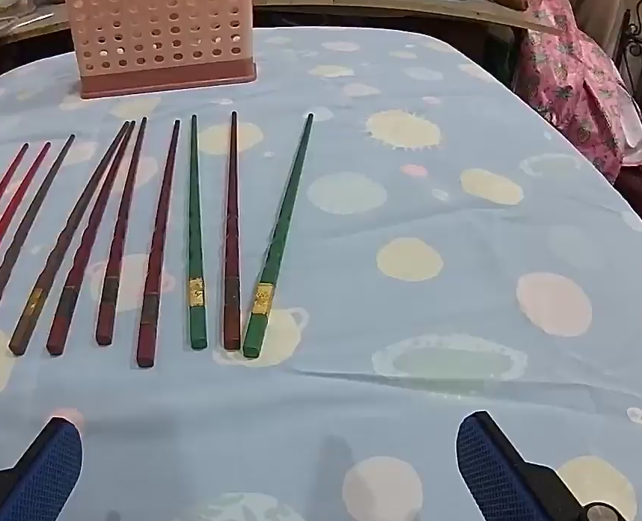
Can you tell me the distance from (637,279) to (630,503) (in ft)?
0.51

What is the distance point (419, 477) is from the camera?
6.17 inches

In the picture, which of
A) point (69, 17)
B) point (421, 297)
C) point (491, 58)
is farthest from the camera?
point (491, 58)

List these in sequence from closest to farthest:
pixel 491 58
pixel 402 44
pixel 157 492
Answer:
1. pixel 157 492
2. pixel 402 44
3. pixel 491 58

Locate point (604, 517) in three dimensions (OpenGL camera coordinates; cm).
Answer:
(5.4, -4.6, -6.4)

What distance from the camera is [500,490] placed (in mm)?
87

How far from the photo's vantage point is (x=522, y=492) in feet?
0.26

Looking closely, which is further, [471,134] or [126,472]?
[471,134]

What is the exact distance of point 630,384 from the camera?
189 mm

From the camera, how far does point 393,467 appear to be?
160mm

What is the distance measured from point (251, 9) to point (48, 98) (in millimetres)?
243

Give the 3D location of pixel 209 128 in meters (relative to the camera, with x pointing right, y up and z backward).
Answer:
(-0.087, 0.107, -0.355)

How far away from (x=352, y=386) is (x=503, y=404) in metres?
0.07

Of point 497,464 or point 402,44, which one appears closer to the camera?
point 497,464

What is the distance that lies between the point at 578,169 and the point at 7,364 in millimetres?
423

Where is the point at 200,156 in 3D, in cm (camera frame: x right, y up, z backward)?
(-8.5, 7.6, -32.1)

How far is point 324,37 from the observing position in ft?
1.92

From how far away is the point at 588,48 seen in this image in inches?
36.91

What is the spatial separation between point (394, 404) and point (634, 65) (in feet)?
5.06

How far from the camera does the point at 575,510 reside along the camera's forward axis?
6.9 cm

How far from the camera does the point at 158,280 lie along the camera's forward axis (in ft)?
0.73

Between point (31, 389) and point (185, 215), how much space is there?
0.14 meters

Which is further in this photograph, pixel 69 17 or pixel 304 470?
pixel 69 17
